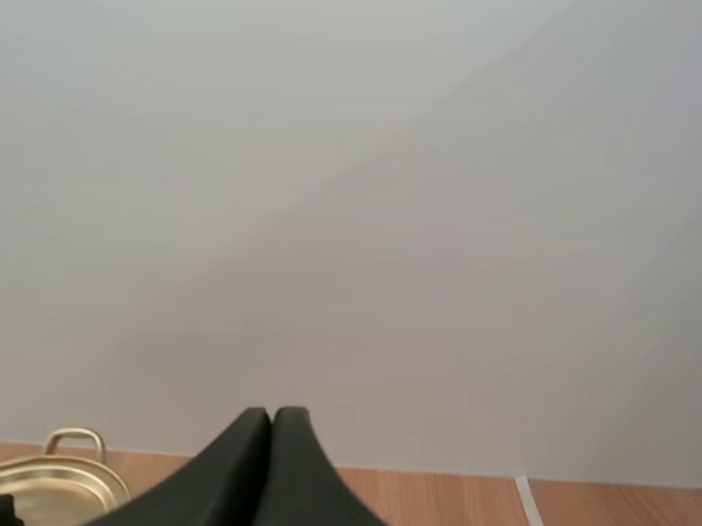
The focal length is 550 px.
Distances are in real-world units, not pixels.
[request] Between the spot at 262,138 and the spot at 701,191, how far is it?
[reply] Around 0.368 metres, point to point.
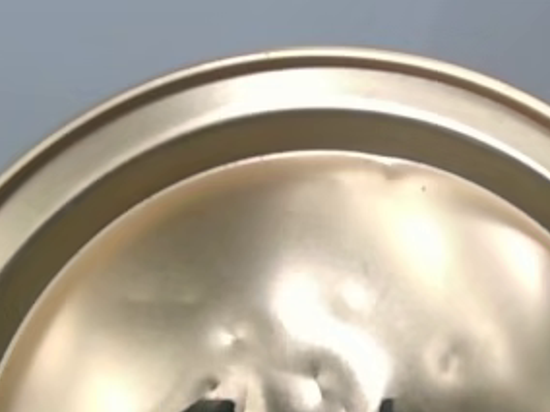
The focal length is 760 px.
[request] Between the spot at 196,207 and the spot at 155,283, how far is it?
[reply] Around 0.018 metres, point to point.
